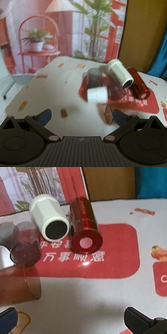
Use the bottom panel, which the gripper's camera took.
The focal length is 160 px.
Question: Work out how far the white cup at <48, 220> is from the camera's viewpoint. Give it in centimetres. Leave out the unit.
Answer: 33.7

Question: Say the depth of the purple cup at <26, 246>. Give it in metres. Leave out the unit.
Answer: 0.311

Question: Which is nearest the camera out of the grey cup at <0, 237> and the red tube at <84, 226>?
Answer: red tube

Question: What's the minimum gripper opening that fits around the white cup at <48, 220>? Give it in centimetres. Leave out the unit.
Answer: 6.9

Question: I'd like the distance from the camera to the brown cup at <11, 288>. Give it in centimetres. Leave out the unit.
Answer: 24.3

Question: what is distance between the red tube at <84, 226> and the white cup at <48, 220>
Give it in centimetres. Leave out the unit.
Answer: 8.7

